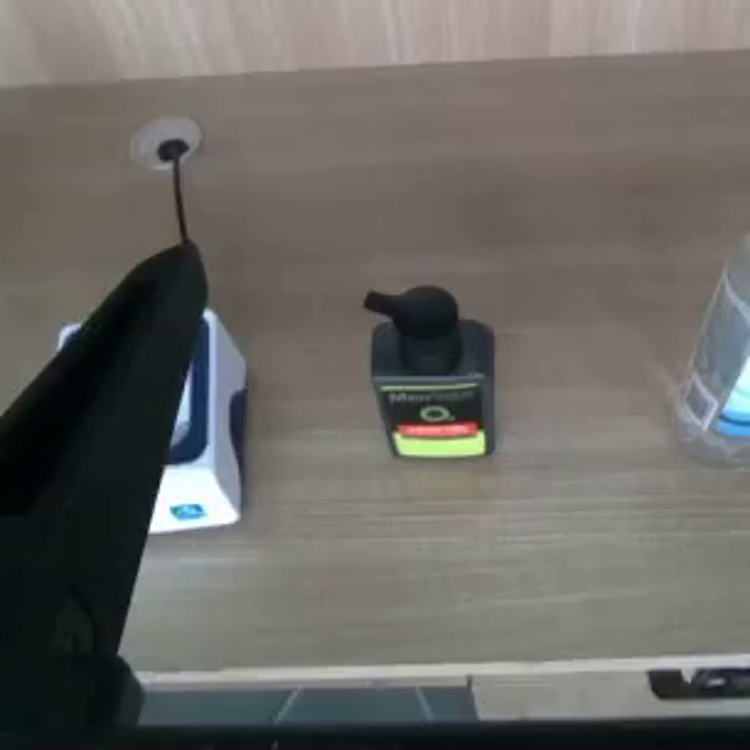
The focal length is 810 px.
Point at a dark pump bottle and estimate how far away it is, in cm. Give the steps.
Pixel: (431, 345)
Edges: (371, 373), (492, 370)
Size in pixels = √((492 − 371)² + (373 − 370)²) = 121 px
Real size ≈ 6.1 cm
Depth = focal length × real size ÷ size in pixels = 810 × 6.1 ÷ 121 = 40.8 cm
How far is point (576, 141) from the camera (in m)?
0.624
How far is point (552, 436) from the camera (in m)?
0.498
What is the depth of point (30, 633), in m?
0.069
